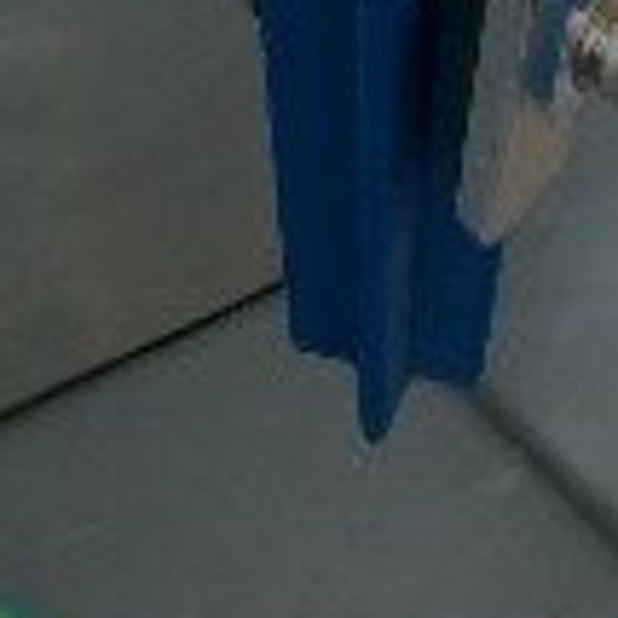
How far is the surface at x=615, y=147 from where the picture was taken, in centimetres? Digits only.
62.8
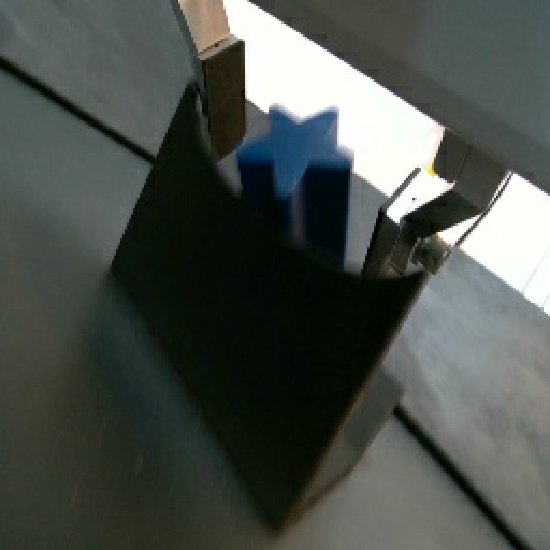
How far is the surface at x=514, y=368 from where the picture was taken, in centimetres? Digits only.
31.8
